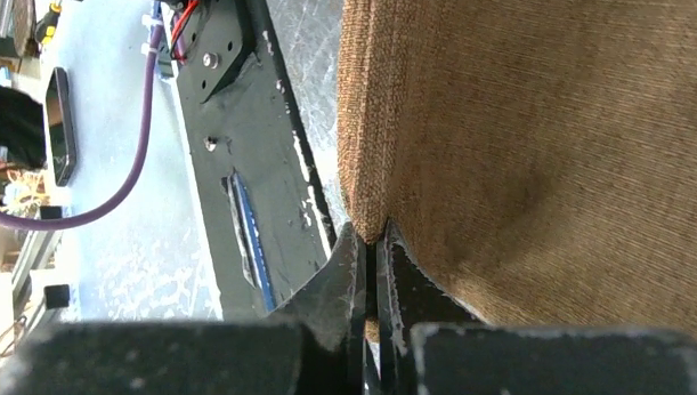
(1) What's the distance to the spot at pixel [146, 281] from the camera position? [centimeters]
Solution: Roughly 43.0 cm from the viewpoint.
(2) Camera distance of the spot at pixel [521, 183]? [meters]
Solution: Close to 0.149 m.
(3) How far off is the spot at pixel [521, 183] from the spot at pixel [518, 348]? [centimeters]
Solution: Just about 12.4 cm.
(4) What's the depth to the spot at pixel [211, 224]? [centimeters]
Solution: Close to 33.3 cm.
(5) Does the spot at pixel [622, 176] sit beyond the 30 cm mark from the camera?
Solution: no
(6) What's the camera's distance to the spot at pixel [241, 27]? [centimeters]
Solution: Looks like 29.3 cm.
